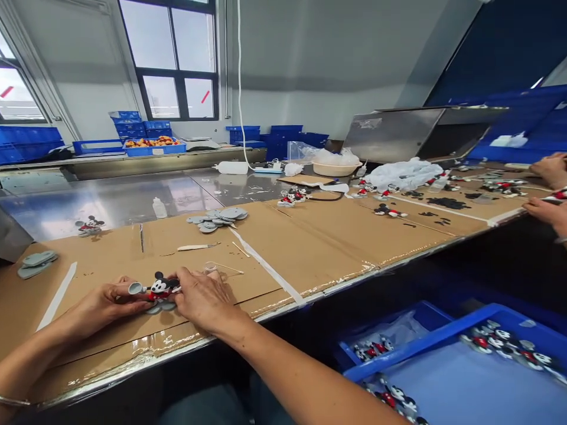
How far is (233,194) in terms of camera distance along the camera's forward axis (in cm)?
112.0

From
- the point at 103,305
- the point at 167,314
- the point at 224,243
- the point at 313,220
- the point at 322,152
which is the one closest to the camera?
the point at 103,305

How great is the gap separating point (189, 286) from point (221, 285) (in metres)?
0.06

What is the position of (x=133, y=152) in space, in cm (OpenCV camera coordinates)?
(-90.6, -50.5, 92.0)

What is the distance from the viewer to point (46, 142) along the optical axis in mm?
775

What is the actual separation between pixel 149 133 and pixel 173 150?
185.7 centimetres

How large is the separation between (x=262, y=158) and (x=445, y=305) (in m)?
1.57

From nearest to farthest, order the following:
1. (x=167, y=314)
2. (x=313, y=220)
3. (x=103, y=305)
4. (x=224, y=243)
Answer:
(x=103, y=305), (x=167, y=314), (x=224, y=243), (x=313, y=220)

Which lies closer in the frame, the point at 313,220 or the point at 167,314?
the point at 167,314

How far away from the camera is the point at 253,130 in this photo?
3.09 meters

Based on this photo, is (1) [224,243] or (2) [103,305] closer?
(2) [103,305]

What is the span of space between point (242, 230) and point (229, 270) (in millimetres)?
171

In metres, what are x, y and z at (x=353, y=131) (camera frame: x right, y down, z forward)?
(0.374, -0.629, 1.270)

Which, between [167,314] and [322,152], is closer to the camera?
[167,314]

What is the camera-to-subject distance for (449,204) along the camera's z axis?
2.886 feet

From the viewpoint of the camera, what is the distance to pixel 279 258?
1.360 feet

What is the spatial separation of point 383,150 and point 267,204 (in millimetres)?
858

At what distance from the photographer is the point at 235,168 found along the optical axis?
1042 millimetres

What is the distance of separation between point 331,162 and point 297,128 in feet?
9.76

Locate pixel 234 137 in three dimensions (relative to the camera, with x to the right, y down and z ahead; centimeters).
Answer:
(-85.6, -175.8, 316.1)

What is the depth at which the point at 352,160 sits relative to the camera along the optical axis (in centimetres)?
114.4

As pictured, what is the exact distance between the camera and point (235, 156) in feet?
4.75

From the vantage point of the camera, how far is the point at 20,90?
186.8 cm
